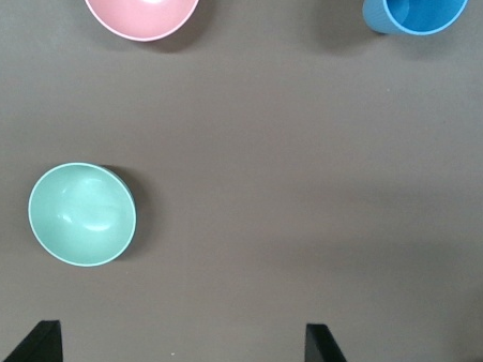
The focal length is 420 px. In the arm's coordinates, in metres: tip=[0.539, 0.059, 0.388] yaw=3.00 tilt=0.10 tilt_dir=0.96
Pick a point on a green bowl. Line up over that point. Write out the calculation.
Green bowl: at (81, 207)
Where the gripper would land: (217, 165)
Gap right in the image ≈ -0.187 m
Gap up in the image ≈ -0.056 m
Image right, in the arm's axes = (cos(yaw), sin(yaw)) = (cos(3.00), sin(3.00)) = (-0.990, 0.141)
Image up, in the arm's axes = (-sin(yaw), cos(yaw)) = (-0.141, -0.990)
Move = gap right × image right + gap up × image up = -0.187 × (-0.990, 0.141) + (-0.056) × (-0.141, -0.990) = (0.193, 0.029) m
Goal = tip + move = (0.539, 0.059) + (0.193, 0.029) = (0.732, 0.088) m
Length of the move = √(0.193² + 0.029²) = 0.195 m
Lined up already (within 0.02 m)? 0.195 ≥ 0.02, so no
